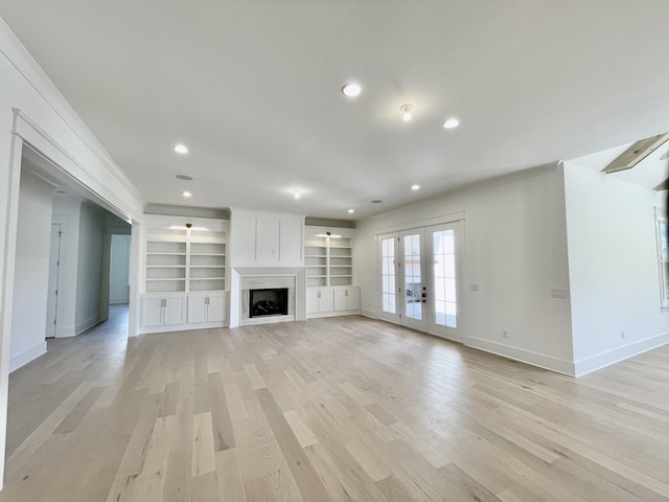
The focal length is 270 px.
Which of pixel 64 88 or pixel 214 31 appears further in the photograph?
pixel 64 88

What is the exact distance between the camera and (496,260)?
4410 mm

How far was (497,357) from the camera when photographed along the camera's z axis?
13.9 ft

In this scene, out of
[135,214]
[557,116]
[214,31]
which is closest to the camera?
[214,31]

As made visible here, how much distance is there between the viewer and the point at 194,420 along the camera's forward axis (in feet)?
8.26

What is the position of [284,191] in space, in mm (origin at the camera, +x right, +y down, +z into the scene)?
(-951, -1132, 5148)

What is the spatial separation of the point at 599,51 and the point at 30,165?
5851mm

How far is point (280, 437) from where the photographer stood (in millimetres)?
2266

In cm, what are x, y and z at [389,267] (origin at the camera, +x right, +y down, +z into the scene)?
(143, 42, 698)

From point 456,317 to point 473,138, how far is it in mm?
3339

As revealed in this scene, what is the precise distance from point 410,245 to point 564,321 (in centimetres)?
317

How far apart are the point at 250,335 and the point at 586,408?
17.3 feet

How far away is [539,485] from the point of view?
1.75 metres

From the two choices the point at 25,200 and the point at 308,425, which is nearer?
the point at 308,425

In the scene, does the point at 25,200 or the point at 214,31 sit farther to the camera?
the point at 25,200

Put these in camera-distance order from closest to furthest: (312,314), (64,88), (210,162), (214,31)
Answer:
(214,31) → (64,88) → (210,162) → (312,314)

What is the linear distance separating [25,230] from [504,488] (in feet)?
21.9

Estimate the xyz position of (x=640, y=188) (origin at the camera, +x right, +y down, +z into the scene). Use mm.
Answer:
(5373, -1093, 4723)

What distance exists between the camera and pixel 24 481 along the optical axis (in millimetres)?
1784

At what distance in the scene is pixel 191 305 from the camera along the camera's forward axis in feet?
20.5

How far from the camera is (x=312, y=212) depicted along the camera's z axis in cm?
717

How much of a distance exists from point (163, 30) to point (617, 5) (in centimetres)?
260

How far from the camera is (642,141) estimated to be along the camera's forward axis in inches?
150
